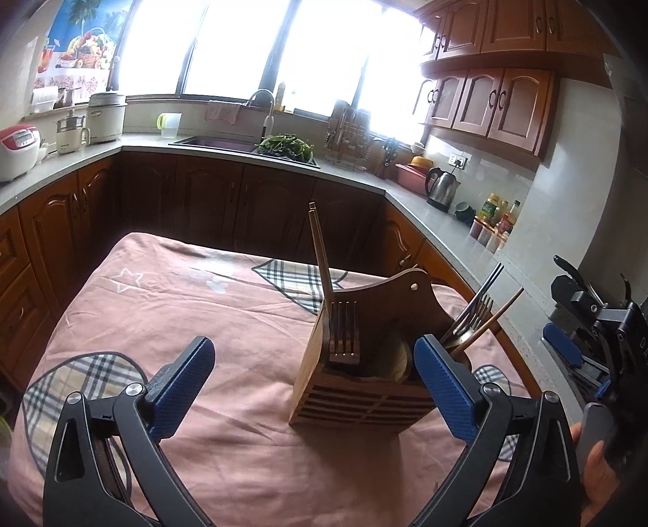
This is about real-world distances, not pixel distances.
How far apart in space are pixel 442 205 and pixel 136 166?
5.568ft

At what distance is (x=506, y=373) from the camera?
1.155 ft

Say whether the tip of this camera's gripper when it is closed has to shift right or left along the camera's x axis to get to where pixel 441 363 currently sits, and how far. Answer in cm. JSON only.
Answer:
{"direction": "right", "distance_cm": 5.1}

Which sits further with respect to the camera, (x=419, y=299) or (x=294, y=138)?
(x=294, y=138)

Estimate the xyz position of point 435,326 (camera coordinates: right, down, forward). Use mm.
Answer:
(124, 61, 224)

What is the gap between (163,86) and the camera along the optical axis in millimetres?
1304

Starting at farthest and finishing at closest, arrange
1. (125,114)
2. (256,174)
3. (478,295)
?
1. (125,114)
2. (256,174)
3. (478,295)

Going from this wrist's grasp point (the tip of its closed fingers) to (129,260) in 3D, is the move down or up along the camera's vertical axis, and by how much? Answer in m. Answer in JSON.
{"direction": "up", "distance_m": 0.045}

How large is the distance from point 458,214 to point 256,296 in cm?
127.0

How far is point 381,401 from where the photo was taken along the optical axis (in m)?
0.20

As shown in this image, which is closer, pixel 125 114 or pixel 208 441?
pixel 208 441

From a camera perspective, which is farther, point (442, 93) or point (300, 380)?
point (442, 93)

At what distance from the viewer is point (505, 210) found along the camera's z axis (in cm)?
94.9

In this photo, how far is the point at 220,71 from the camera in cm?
134.4

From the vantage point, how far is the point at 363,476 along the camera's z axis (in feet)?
0.63

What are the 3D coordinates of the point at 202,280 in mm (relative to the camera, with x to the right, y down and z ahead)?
(-179, 23, 383)

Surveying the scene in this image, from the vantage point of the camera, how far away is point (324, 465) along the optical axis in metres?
0.20

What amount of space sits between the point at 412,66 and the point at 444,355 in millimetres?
2004

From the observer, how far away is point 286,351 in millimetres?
316

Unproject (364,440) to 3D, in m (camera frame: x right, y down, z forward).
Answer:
(0.061, 0.200, 0.231)

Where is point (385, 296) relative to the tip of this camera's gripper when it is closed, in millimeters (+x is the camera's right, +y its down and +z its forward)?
(65, -8, 82)

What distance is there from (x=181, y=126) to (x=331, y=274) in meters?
1.59

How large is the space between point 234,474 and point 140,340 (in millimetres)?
196

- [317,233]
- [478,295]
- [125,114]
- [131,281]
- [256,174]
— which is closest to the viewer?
[317,233]

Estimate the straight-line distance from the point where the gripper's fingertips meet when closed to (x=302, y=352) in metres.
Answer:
0.21

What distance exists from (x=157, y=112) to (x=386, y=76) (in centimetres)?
173.5

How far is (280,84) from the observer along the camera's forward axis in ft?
4.35
